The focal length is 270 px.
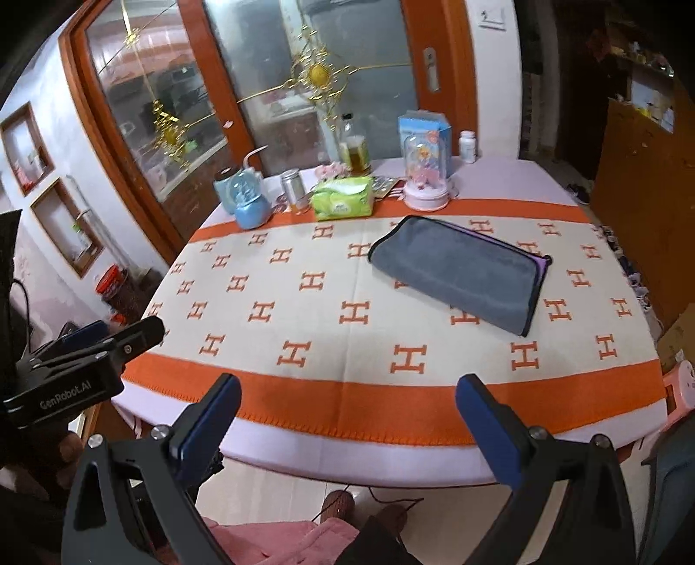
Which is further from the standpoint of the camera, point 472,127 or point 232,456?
point 472,127

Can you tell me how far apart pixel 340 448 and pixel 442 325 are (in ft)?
0.749

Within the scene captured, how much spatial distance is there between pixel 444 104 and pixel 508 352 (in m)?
0.765

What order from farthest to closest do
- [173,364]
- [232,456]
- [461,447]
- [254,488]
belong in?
[254,488]
[173,364]
[232,456]
[461,447]

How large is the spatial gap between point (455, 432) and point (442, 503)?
31.79 inches

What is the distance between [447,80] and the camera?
568 mm

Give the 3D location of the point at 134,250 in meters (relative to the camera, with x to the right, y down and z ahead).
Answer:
(-1.388, -0.319, 1.294)

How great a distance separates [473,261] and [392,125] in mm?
620

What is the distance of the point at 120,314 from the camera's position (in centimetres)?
117.1

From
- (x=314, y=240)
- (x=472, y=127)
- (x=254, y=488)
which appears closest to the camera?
(x=314, y=240)

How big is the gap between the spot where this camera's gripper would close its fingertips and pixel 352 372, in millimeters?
245

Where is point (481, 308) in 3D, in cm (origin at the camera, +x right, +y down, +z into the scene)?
(20.1, 1.5, 36.8)

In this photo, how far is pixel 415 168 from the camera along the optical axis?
0.513 meters

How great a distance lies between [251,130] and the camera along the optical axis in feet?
2.600

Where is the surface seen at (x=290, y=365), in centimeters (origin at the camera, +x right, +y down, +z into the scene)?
(-8.9, 10.1, 39.1)

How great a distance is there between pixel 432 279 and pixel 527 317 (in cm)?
16.6

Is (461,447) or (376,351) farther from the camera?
(376,351)

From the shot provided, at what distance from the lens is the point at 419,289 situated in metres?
0.427

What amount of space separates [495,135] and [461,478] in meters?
0.945

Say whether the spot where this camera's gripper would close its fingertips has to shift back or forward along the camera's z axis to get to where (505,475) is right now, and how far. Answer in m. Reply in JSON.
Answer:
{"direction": "back", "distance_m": 0.064}

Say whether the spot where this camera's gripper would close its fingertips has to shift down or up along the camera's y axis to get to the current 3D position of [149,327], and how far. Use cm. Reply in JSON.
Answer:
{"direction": "up", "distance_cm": 1.8}

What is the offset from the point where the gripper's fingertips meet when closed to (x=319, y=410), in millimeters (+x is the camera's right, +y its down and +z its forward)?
(-41, 114, 208)

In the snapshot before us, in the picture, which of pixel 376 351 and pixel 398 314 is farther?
pixel 398 314

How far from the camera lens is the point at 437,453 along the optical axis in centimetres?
27.1

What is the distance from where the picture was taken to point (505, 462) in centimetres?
6.8

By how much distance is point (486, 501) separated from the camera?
704 millimetres

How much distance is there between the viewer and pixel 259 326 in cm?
45.1
